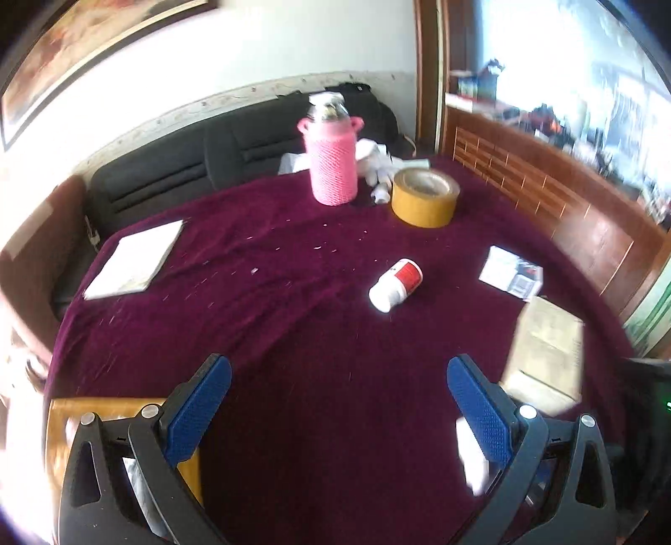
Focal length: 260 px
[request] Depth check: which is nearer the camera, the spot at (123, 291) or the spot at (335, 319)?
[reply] the spot at (335, 319)
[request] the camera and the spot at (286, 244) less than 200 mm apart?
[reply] no
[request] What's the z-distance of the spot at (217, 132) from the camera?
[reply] 1004 mm
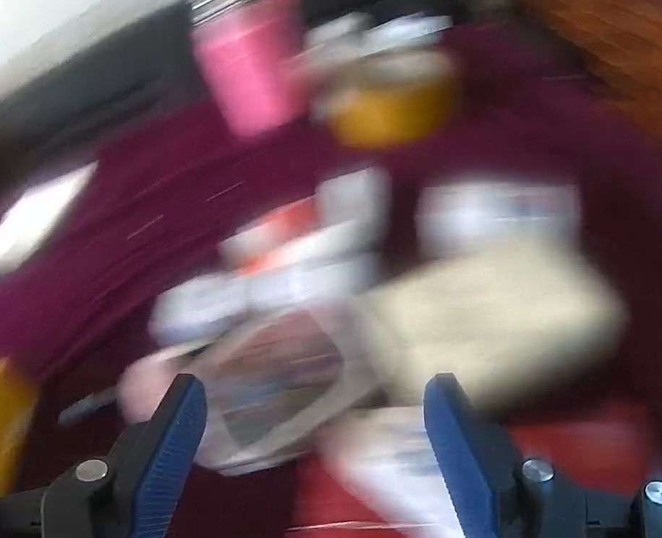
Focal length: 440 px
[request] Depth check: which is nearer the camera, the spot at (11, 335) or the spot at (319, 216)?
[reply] the spot at (319, 216)
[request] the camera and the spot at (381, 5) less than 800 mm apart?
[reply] no
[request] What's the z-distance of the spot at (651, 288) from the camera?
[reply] 217 mm
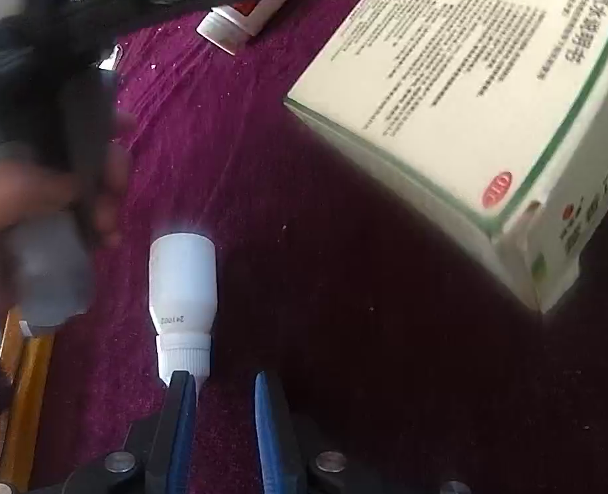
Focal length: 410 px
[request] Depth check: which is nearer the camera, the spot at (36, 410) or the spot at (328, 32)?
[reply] the spot at (328, 32)
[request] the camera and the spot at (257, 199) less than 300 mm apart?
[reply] yes
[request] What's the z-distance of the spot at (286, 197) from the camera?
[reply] 155 mm
